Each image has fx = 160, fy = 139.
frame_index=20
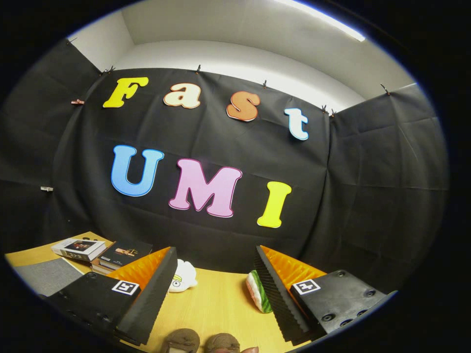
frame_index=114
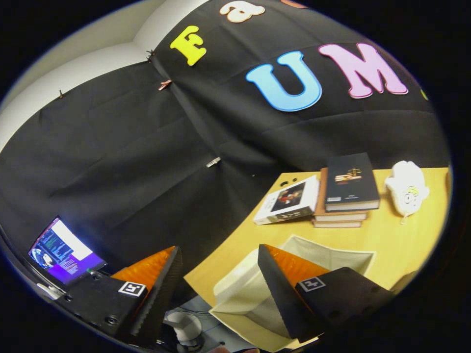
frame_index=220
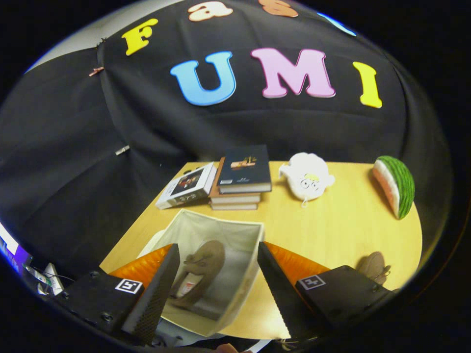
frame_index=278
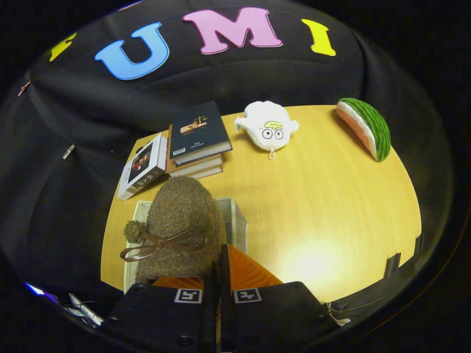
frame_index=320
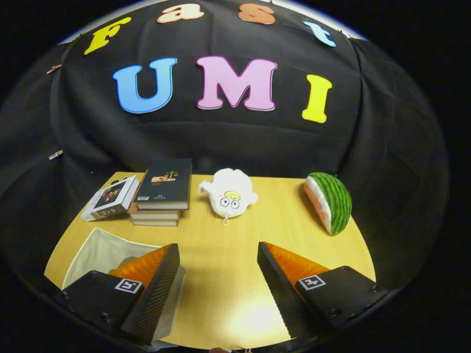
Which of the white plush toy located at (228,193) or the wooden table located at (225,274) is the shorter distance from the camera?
wooden table
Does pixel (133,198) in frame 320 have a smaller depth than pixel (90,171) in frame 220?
yes
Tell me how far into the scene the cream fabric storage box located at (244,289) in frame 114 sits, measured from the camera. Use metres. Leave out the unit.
0.22
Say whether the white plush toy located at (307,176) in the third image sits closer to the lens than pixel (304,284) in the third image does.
no
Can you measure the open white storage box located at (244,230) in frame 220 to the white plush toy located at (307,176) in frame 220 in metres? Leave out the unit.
0.31
